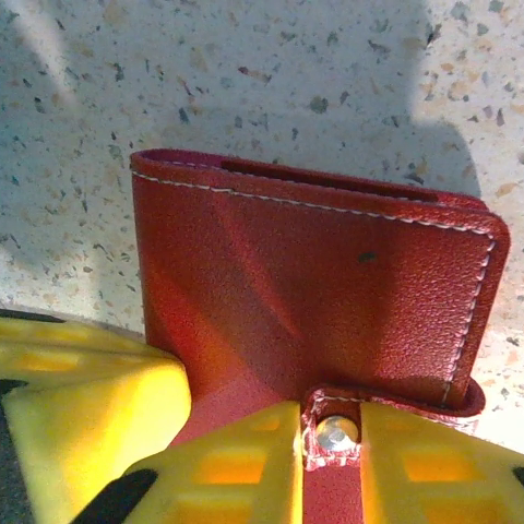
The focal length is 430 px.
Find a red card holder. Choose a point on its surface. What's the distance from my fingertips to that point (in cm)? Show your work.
Where the fingertips would meet: pixel (332, 425), depth ≈ 9.3 cm
Red card holder: pixel (294, 283), depth ≈ 8.4 cm
Ahead = object depth - fingertip depth = 8.4 - 9.3 = -0.9 cm
Right of the fingertips ≈ -0.8 cm
Down from the fingertips ≈ -3.1 cm
Straight-line distance = √(ahead² + right² + down²) = √((-0.9)² + (-0.8)² + (-3.1)²) = 3.3 cm
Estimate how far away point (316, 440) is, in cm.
9.1
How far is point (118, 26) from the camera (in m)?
0.090
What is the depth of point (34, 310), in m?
0.128
